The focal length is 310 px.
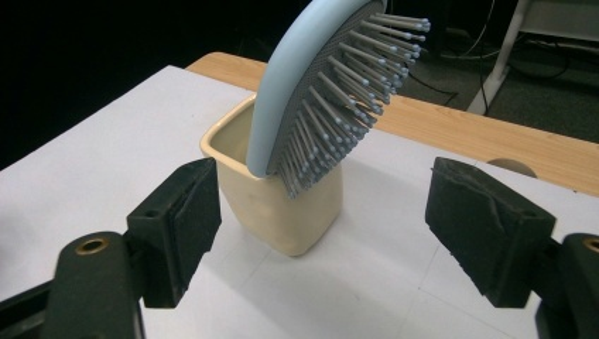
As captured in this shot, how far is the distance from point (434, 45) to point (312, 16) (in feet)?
5.373

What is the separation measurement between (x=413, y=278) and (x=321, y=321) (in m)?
0.078

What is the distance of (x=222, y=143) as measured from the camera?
0.236 metres

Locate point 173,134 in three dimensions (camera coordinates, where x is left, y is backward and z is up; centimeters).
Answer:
(16.9, -41.2, 4.6)

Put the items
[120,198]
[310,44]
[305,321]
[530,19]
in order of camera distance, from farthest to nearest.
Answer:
[530,19], [120,198], [305,321], [310,44]

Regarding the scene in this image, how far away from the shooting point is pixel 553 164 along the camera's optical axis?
0.311 m

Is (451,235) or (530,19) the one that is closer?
(451,235)

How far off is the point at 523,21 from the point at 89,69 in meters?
1.606

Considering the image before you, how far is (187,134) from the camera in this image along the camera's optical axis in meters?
0.408

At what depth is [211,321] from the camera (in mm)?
238

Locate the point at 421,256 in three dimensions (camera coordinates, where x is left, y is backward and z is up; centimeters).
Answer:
(-9.9, -24.8, -7.1)

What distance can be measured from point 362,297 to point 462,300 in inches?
2.82

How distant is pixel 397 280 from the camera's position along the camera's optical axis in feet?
0.781

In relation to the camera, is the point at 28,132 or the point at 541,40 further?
the point at 541,40

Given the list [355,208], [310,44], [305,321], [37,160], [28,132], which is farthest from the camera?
[28,132]

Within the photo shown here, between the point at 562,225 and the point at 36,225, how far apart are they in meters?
0.512

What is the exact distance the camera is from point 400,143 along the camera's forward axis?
338 millimetres

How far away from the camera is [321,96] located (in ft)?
0.353

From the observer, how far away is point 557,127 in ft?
3.886

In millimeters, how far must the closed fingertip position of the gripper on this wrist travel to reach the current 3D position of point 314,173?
28

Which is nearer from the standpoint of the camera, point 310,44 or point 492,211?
point 492,211

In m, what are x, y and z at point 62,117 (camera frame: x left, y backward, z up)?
(0.747, -0.963, 0.162)

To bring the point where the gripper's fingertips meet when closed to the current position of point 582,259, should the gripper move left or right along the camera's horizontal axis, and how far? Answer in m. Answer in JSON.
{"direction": "right", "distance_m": 0.044}

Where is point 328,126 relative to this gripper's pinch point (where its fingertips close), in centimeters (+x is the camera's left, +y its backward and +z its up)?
(-0.2, -0.4, 2.3)

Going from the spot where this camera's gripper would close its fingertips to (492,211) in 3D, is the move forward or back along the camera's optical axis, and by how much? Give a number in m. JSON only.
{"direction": "back", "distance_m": 0.041}

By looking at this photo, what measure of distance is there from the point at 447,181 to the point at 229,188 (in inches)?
6.39

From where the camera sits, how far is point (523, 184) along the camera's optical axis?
0.278 meters
